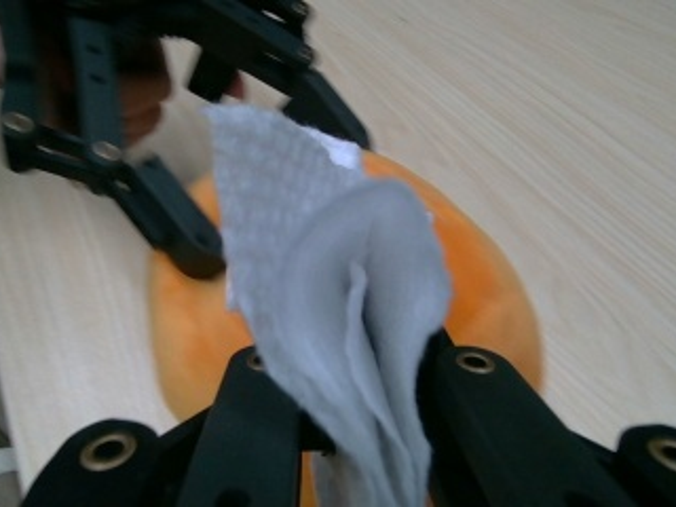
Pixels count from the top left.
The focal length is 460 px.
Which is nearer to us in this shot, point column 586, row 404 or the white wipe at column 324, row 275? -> The white wipe at column 324, row 275 is closest.
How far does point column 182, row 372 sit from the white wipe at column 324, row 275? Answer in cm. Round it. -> 5 cm
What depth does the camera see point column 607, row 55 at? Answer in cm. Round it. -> It's 36 cm away.
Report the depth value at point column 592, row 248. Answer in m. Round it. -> Approximately 0.25 m.
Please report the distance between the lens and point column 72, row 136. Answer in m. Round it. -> I'd estimate 0.12 m.
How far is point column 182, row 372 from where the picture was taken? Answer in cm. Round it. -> The depth is 10 cm.
